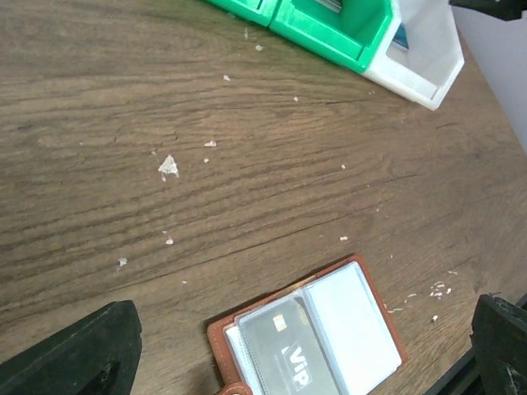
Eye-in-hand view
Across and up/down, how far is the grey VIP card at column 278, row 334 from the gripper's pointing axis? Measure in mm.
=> 19 mm left / 137 mm down
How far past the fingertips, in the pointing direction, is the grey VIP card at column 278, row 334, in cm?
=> around 12.4 cm
